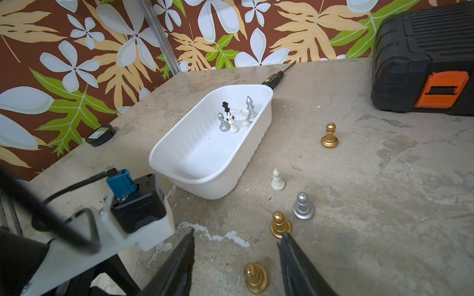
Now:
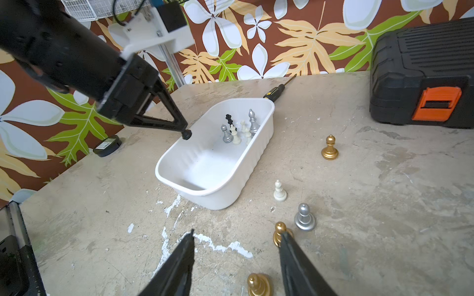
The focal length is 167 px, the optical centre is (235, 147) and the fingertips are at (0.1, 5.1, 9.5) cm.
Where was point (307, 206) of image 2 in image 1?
[306, 195]
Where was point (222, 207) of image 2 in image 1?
[218, 197]
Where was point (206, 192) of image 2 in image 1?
[201, 181]
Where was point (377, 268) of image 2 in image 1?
[375, 256]
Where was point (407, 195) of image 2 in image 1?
[408, 184]
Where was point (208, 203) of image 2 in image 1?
[205, 192]
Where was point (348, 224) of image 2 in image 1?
[347, 212]
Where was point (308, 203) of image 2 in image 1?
[307, 192]
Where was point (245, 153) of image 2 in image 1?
[242, 142]
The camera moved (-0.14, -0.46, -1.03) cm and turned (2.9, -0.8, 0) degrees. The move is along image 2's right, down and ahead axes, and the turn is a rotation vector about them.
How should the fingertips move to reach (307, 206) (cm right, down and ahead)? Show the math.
Same point in image 1: (306, 195)
Lens distortion: small
Corrected for the turn = (306, 195) rotated by (-2.9, 0.8, 0) degrees = (310, 205)
Shift in x = 310 − 307 = 3 px, too small to triangulate
Depth by eye ≈ 19.9 cm
Right of the camera ≈ 8.6 cm
Down from the camera ≈ 6.6 cm
From the fingertips = (right, down, depth) − fingertips = (8.6, 6.6, 19.9) − (0.1, 5.1, 9.5) = (8.5, 1.5, 10.4) cm
Between the fingers? no
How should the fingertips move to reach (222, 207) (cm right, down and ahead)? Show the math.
Same point in image 1: (218, 197)
Lens distortion: small
Corrected for the turn = (218, 197) rotated by (-2.9, 0.8, 0) degrees = (220, 206)
Shift in x = 220 − 222 = -2 px, too small to triangulate
Depth by eye ≈ 25.9 cm
Right of the camera ≈ -2.1 cm
Down from the camera ≈ 8.7 cm
From the fingertips = (right, down, depth) − fingertips = (-2.1, 8.7, 25.9) − (0.1, 5.1, 9.5) = (-2.2, 3.6, 16.4) cm
Between the fingers? no
